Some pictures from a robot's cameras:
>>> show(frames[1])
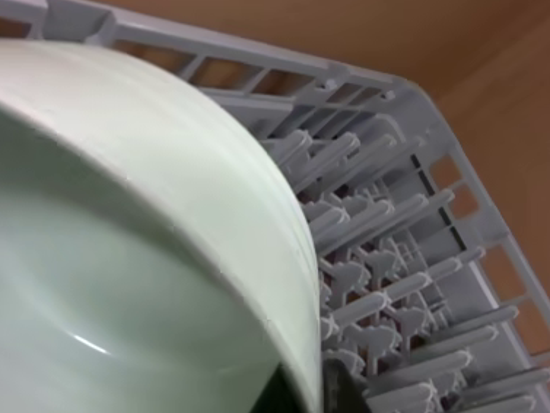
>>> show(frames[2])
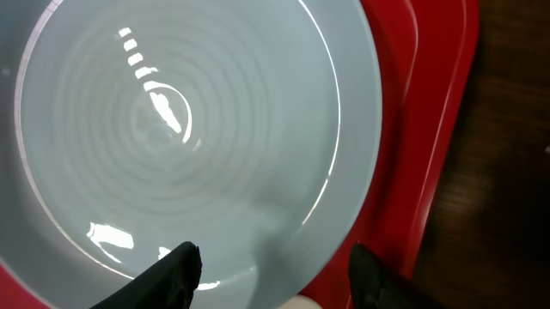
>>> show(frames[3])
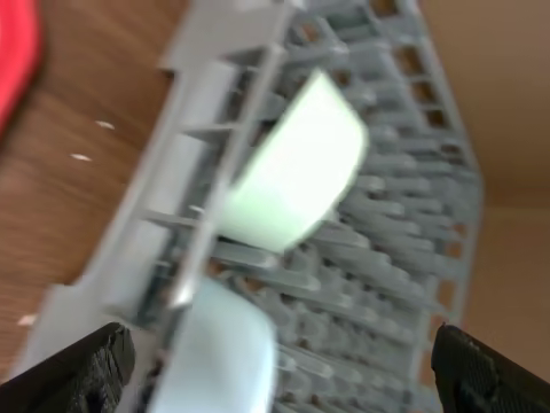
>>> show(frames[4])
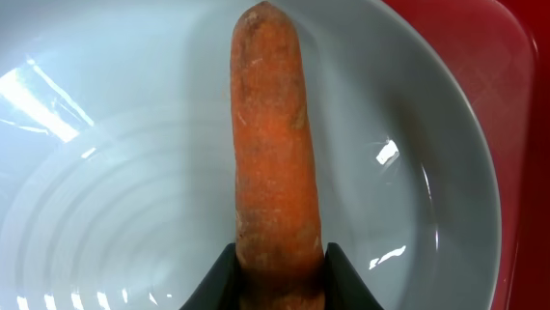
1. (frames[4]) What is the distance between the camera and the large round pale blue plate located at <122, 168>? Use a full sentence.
The large round pale blue plate located at <122, 168> sits about 8.9 centimeters away.
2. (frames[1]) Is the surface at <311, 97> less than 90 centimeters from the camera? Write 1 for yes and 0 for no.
1
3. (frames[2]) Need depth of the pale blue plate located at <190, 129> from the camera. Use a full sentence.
The camera is 13.4 centimeters from the pale blue plate located at <190, 129>.
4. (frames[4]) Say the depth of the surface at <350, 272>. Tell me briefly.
The camera is 7.4 centimeters from the surface at <350, 272>.
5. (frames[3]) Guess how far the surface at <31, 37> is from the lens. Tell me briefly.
Around 18.8 centimeters.
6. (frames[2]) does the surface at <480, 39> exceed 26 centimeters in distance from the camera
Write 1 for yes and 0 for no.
0
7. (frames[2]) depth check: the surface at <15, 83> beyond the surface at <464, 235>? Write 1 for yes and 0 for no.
1
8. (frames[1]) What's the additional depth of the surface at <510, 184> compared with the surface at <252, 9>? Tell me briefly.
Roughly 26.0 centimeters farther from the camera.
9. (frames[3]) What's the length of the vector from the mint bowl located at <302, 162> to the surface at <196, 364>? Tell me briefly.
That's roughly 10.2 centimeters.
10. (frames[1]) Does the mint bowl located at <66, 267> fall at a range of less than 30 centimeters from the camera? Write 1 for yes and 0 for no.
1
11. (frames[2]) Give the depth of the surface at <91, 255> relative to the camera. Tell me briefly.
Depth: 14.1 centimeters.
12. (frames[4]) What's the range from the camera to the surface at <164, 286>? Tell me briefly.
Around 10.0 centimeters.
